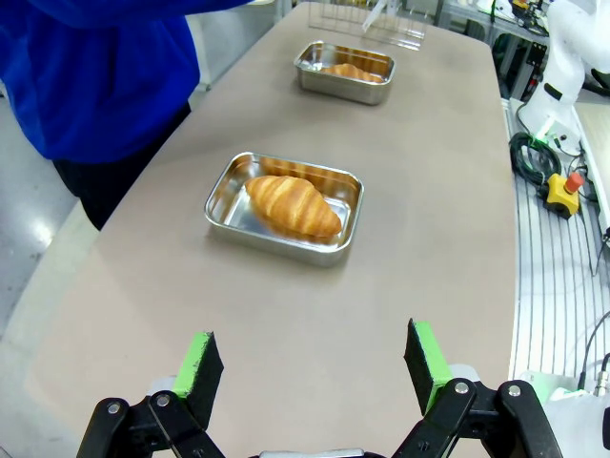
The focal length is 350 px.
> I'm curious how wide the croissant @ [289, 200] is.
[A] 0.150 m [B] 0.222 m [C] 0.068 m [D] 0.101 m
[C]
